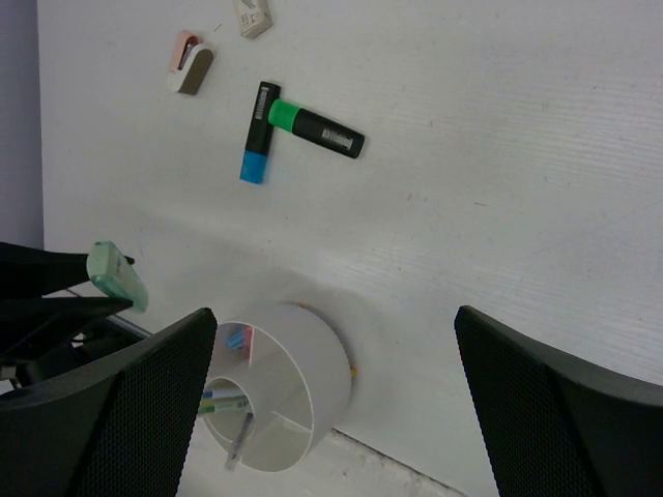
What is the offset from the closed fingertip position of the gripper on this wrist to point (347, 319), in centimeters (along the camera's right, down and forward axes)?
(1.0, 4.9, 27.5)

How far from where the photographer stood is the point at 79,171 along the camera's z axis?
0.620 metres

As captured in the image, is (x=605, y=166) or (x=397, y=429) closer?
(x=605, y=166)

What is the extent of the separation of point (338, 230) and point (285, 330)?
115mm

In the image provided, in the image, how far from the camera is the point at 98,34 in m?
0.551

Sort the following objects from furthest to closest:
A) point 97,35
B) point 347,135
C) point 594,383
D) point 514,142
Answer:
point 97,35 → point 347,135 → point 514,142 → point 594,383

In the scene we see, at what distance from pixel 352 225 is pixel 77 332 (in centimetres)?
24.7

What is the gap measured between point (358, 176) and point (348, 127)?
48 mm

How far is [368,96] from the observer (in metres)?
0.379

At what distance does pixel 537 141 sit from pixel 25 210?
805 mm

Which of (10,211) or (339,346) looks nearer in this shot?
(339,346)

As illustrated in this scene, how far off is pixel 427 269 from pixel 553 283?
0.105 meters

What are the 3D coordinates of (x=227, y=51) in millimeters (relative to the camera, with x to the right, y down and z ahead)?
(-125, -227, 450)

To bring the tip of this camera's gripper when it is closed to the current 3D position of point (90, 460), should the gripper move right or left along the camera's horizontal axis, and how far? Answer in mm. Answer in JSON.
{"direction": "left", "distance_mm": 45}

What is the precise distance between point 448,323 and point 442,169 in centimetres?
13.9

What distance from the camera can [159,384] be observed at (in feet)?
0.333

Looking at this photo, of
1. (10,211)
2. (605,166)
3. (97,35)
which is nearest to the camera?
(605,166)

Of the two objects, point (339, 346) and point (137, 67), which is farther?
point (137, 67)

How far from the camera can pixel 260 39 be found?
1.398 feet

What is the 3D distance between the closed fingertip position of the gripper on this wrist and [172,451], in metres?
0.069

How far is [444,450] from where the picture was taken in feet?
1.288

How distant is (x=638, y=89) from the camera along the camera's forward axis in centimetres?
28.2

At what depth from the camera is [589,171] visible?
30.3 centimetres

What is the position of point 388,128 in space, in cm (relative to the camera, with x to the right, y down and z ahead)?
(4.5, -11.6, 37.4)

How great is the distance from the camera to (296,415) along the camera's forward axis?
0.362 meters

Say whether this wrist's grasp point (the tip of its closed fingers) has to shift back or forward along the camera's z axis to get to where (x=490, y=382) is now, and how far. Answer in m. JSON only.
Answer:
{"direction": "back", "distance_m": 0.034}

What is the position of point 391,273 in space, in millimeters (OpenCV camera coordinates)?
(50, 18, 394)
